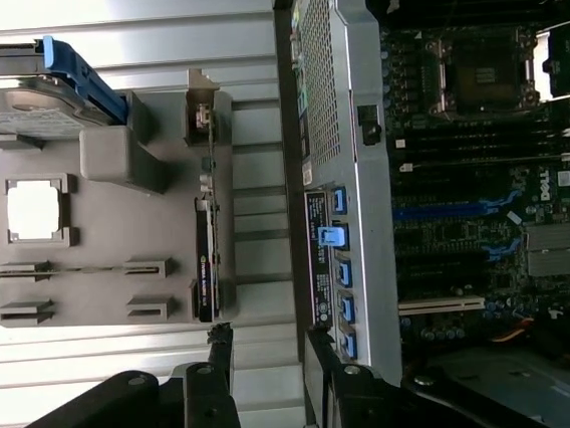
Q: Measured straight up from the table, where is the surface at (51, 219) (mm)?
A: It's 18 mm up.
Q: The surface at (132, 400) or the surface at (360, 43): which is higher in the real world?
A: It's the surface at (132, 400).
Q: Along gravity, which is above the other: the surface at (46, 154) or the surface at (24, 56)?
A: It's the surface at (24, 56).
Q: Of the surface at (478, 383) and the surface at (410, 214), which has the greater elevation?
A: It's the surface at (478, 383).
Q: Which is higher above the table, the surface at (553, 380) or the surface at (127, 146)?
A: The surface at (127, 146) is higher.
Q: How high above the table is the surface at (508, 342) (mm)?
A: It's 25 mm up.
